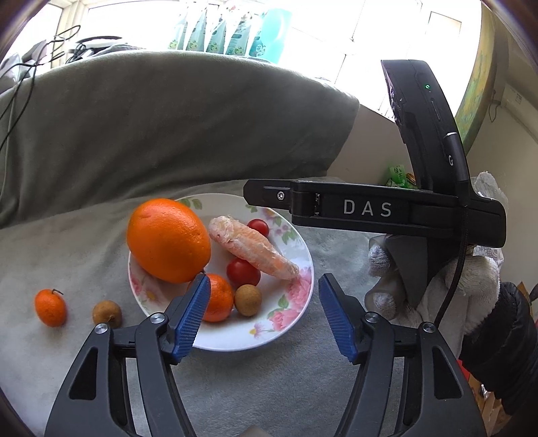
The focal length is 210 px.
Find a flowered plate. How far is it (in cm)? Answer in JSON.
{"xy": [235, 339], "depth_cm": 13.7}
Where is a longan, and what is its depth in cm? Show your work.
Pixel: (248, 300)
Endpoints: (234, 300), (262, 300)
Size in pixels = 262 − 234 = 28 px
Real size ≈ 2.3 cm
Distance = focal length × real size / size in pixels = 210 × 2.3 / 28 = 17.2 cm
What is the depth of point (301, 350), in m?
0.16
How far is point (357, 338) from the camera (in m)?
0.07
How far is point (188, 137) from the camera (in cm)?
25.9
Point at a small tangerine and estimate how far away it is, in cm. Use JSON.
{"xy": [218, 297], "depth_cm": 14.9}
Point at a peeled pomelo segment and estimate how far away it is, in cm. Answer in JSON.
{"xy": [252, 246], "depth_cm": 17.7}
